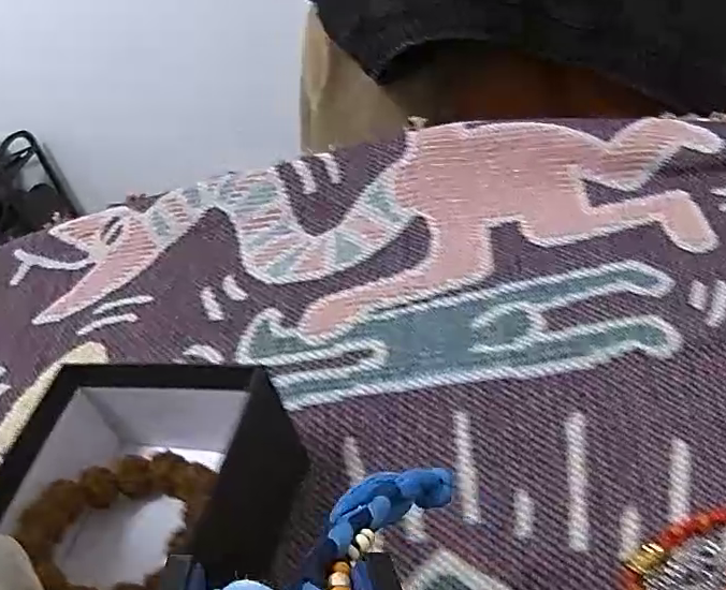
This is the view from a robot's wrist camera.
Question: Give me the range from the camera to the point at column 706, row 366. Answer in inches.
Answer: Estimated at 10.4 inches.

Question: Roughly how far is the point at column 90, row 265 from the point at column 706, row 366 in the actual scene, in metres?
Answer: Best guess: 0.387 metres.

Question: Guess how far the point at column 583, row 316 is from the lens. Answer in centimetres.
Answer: Its depth is about 30.5 centimetres.

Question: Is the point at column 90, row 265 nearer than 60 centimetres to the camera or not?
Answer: Yes.

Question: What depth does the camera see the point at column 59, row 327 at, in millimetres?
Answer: I'd estimate 398 millimetres.

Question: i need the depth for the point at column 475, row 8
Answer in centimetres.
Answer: Close to 52.5 centimetres.

